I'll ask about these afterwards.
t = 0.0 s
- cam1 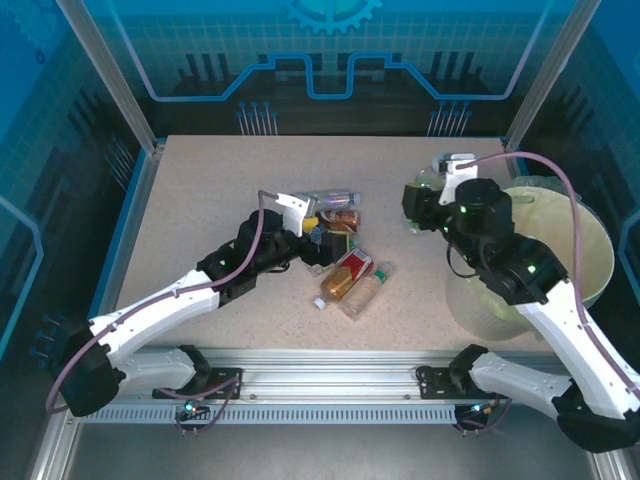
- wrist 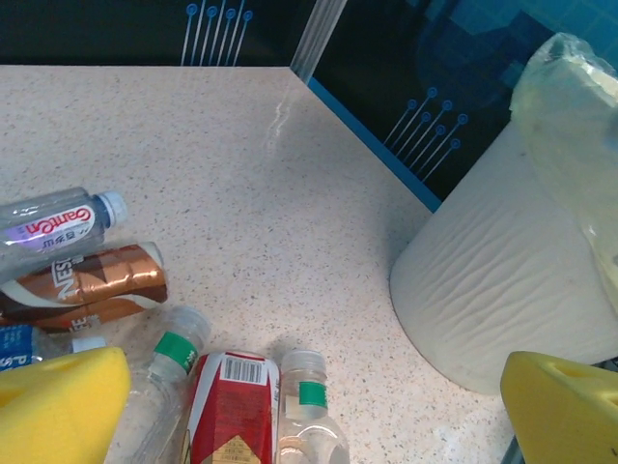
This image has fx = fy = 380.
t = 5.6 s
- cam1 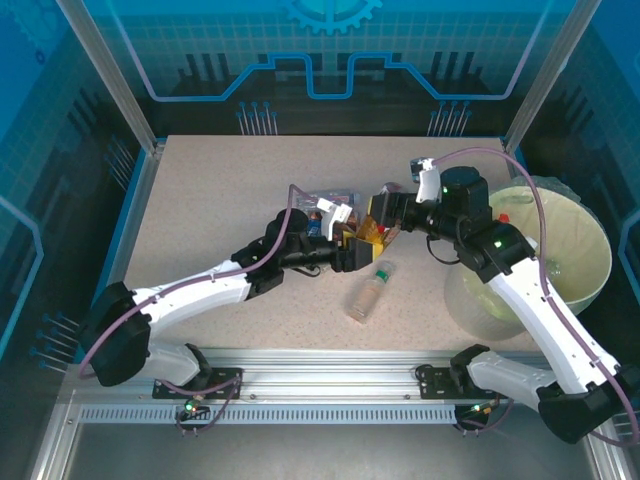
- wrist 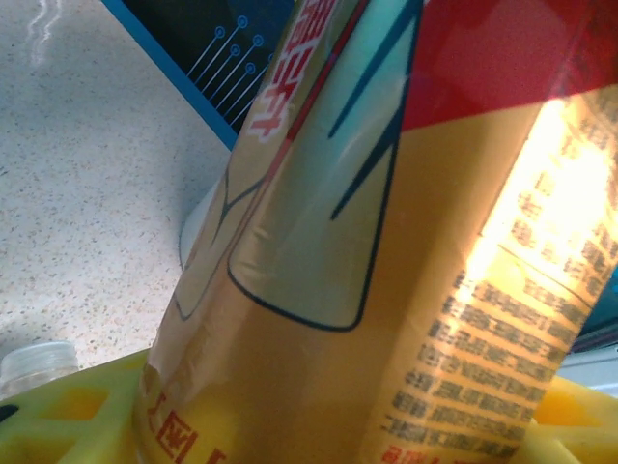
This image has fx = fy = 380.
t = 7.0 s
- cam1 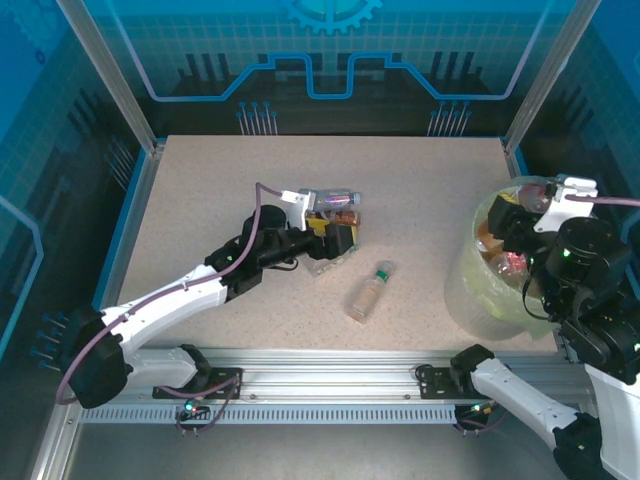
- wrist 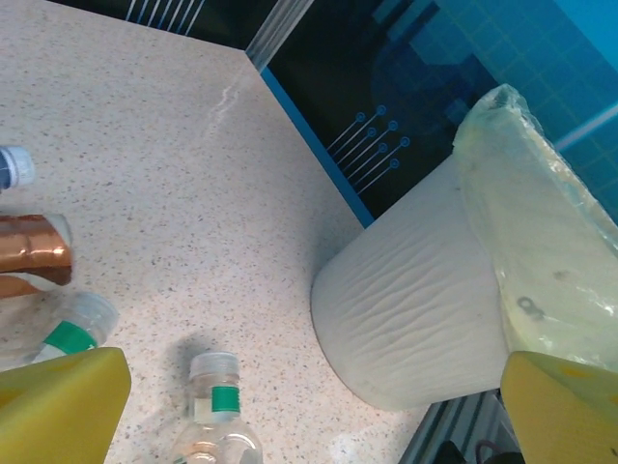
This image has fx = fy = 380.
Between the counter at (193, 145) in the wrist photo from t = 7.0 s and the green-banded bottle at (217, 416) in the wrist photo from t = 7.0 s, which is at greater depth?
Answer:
counter
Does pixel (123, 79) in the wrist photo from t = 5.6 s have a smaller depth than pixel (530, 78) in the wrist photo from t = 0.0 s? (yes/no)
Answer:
no
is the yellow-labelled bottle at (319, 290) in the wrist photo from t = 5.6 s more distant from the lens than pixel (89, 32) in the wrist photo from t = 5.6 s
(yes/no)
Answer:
no
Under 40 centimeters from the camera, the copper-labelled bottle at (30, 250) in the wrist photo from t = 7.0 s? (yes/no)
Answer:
yes
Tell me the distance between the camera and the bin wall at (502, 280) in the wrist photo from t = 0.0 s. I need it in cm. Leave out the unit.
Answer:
33.7
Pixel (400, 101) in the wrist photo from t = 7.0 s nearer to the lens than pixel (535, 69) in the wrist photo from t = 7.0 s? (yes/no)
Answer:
no
